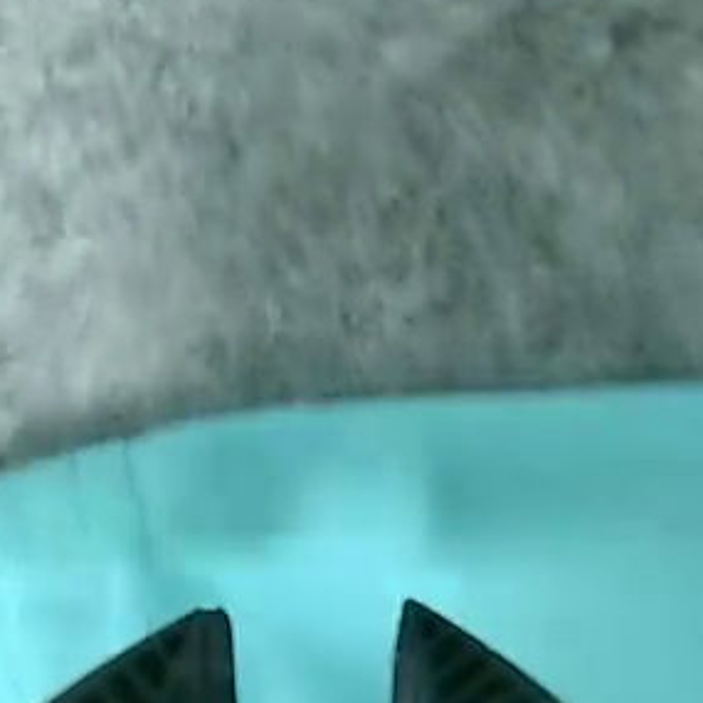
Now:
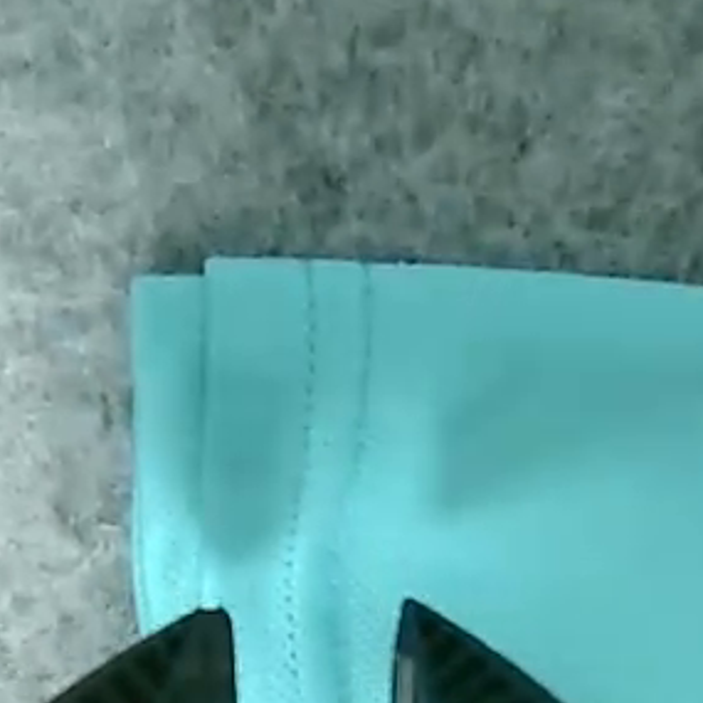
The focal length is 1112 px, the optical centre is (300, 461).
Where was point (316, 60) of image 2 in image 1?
[15, 80]
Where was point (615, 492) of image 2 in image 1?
[378, 491]
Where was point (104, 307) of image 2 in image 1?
out of view
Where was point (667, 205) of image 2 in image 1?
[387, 194]
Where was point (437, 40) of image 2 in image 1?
[129, 50]
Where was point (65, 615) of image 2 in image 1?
out of view
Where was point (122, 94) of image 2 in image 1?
out of view
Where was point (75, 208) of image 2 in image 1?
out of view
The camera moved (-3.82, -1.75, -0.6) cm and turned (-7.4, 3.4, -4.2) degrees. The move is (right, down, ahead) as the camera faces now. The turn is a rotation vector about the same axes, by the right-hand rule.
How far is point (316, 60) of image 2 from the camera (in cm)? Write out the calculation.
Same point in image 1: (15, 80)
Lens distortion: small
With the camera's turn undone = (15, 80) rotated by (7.4, -3.4, 4.2) degrees = (-39, -122)
Disparity in x = -39 − 316 = -355 px
Pixels from centre = -39 − 300 = -339 px
Depth = (focal length × move right − pixels from centre × move ahead) / disparity = (1112 × (-3.82) − (-339) × (-0.6)) / (-355) = (-4247.84 − 203.4) / (-355) = -4451.24 / (-355) = 12.5 cm
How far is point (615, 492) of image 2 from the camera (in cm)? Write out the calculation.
Same point in image 1: (378, 491)
Lens distortion: small
With the camera's turn undone = (378, 491) rotated by (7.4, -3.4, 4.2) degrees = (315, 350)
Disparity in x = 315 − 615 = -300 px
Pixels from centre = 315 − 300 = 15 px
Depth = (focal length × move right − pixels from centre × move ahead) / disparity = (1112 × (-3.82) − 15 × (-0.6)) / (-300) = (-4247.84 − (-9)) / (-300) = -4238.84 / (-300) = 14.1 cm
